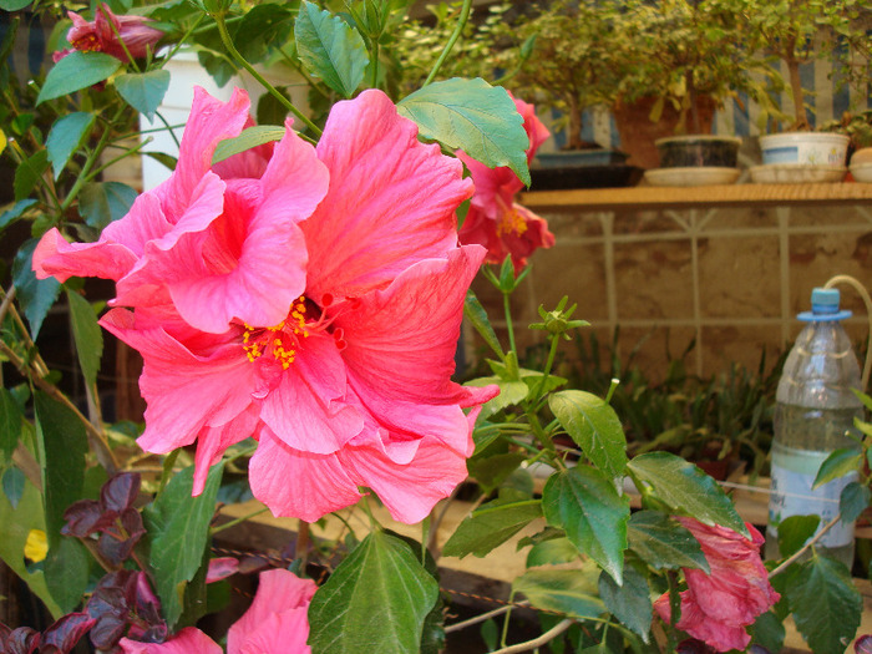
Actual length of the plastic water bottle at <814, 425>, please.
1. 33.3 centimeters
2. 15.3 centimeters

1

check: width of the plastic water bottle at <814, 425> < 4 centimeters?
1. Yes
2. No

2

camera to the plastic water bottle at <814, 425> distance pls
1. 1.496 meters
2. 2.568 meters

1

